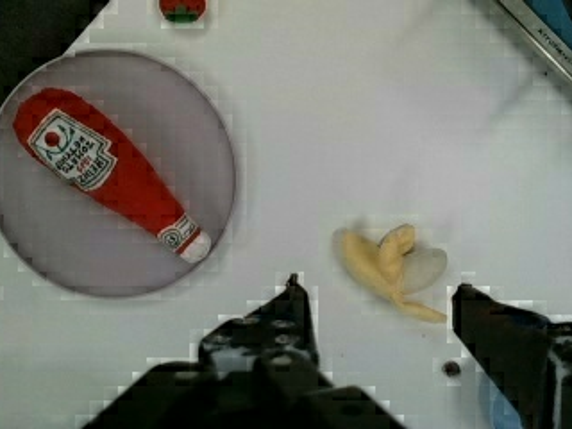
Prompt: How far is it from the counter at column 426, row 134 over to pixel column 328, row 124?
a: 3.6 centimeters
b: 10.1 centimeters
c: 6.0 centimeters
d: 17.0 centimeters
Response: b

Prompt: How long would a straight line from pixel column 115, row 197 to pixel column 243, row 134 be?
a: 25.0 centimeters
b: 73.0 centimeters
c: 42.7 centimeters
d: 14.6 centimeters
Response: d

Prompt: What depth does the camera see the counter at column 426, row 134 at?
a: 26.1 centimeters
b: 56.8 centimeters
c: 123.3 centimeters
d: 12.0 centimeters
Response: b

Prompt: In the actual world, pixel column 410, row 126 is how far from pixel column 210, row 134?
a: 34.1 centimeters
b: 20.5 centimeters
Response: b

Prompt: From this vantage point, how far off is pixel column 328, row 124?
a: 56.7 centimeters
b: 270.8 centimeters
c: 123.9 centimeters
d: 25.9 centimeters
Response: a

